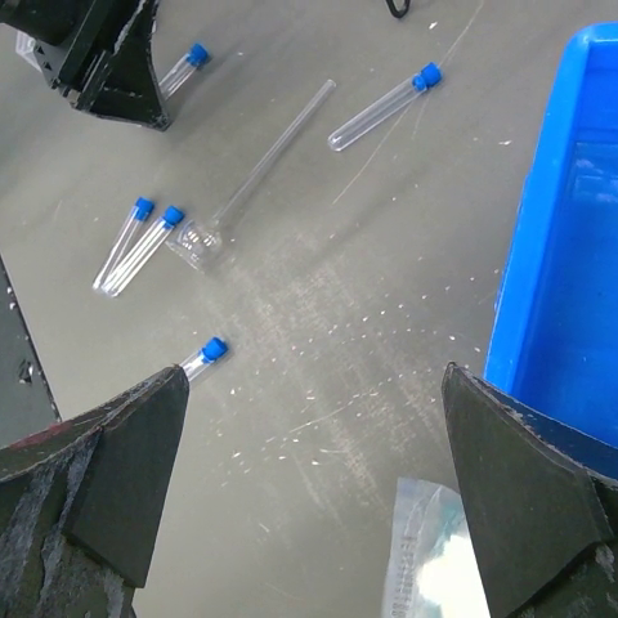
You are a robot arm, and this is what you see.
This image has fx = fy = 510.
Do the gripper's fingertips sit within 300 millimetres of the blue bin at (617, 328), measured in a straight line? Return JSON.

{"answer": true}

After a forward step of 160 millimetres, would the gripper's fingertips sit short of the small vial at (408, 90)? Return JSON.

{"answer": true}

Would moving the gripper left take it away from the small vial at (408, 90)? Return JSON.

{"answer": true}

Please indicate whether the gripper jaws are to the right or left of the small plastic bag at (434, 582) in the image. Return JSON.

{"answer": "left"}

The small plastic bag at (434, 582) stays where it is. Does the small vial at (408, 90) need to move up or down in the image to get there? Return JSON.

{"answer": "down"}

